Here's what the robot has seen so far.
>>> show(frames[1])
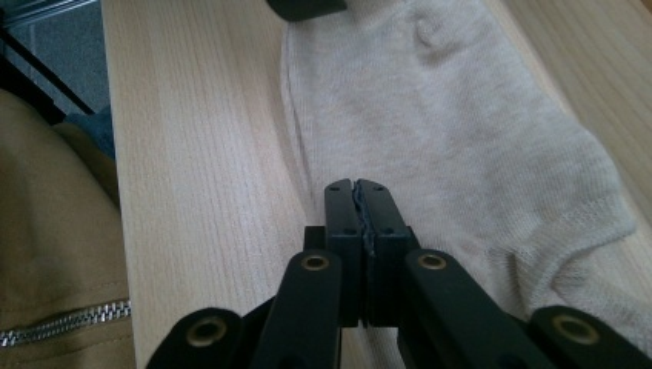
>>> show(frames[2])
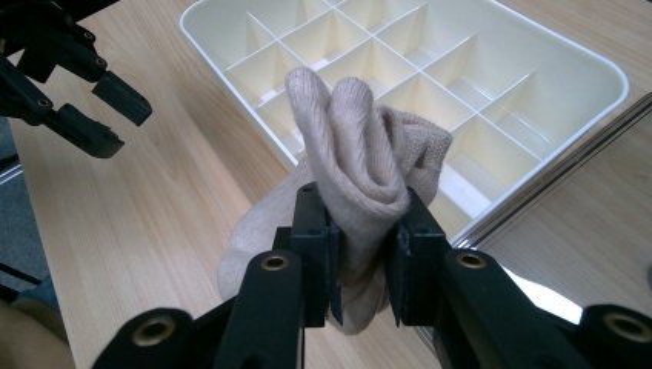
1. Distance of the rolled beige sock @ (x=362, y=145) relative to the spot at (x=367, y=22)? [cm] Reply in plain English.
The Euclidean distance from the spot at (x=367, y=22) to the rolled beige sock @ (x=362, y=145) measures 31.5 cm.
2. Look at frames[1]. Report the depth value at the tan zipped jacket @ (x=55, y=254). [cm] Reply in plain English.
The tan zipped jacket @ (x=55, y=254) sits 13.9 cm from the camera.
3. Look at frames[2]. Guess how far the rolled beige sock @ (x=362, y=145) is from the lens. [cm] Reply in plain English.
The distance from the camera to the rolled beige sock @ (x=362, y=145) comes out to 7.7 cm.
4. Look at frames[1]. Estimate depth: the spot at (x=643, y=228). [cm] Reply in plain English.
The distance from the camera to the spot at (x=643, y=228) comes out to 10.3 cm.
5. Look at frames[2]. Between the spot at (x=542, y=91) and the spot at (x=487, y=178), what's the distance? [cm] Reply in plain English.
The direct distance between the spot at (x=542, y=91) and the spot at (x=487, y=178) works out to 7.8 cm.
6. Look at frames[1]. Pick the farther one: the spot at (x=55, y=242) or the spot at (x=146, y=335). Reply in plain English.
Ranking the spot at (x=55, y=242) and the spot at (x=146, y=335) by depth, the farther comes out as the spot at (x=55, y=242).
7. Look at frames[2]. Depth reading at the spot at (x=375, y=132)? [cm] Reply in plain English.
The z-distance from the camera to the spot at (x=375, y=132) is 8.1 cm.
